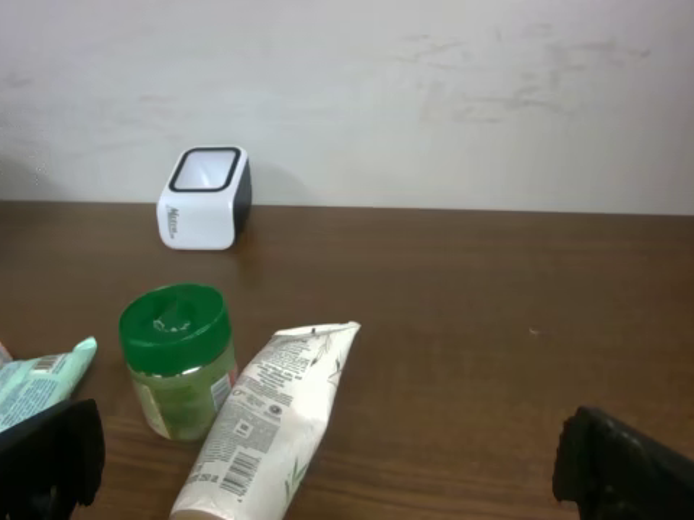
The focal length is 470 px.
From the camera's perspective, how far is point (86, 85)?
603 mm

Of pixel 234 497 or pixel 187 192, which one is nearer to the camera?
pixel 234 497

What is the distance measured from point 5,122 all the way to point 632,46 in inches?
31.60

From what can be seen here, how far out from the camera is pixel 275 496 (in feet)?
0.770

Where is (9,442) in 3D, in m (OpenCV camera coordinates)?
(-0.053, 0.029, 0.070)

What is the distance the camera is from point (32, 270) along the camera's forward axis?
508 mm

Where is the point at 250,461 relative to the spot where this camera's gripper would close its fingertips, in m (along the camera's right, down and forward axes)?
(-0.045, 0.070, 0.146)

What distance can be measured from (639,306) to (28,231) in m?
0.712

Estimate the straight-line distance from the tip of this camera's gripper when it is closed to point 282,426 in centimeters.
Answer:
19.8

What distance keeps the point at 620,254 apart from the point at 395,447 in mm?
356

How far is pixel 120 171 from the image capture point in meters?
0.658

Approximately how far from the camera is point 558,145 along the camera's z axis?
565 mm

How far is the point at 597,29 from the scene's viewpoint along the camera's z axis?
0.500 meters

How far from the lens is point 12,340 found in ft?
1.310

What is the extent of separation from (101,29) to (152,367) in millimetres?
500

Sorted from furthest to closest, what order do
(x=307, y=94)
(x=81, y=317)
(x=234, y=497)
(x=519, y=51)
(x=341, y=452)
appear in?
(x=307, y=94)
(x=519, y=51)
(x=81, y=317)
(x=341, y=452)
(x=234, y=497)

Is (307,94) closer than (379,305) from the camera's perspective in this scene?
No

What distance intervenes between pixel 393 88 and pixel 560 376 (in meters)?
0.368

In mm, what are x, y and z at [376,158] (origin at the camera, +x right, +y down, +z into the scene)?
(37, -130, 602)

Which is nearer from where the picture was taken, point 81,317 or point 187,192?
point 81,317

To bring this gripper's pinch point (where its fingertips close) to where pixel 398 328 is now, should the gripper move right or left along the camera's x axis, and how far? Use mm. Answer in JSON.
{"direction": "right", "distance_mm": 49}

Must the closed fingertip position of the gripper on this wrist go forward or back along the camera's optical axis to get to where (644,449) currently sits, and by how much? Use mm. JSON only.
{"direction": "back", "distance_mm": 20}

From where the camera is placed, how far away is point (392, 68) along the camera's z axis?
546 millimetres

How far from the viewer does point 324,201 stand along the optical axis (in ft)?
2.105

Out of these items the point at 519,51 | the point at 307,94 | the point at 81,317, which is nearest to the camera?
the point at 81,317

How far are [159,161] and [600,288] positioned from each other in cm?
56.1

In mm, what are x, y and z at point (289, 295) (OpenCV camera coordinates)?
(-56, 34, 456)
